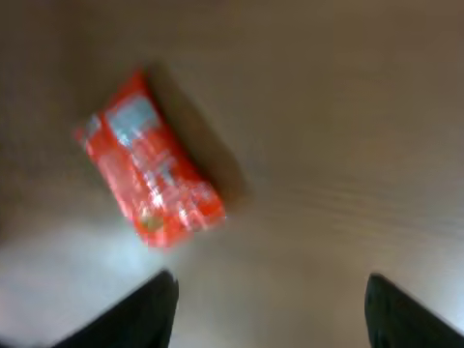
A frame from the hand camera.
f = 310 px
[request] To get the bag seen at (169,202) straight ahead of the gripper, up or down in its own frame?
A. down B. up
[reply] A
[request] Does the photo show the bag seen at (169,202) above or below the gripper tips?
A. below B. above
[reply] B
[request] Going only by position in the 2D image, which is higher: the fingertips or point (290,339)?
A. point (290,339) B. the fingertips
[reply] B
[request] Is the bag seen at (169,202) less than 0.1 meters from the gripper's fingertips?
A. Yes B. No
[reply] B
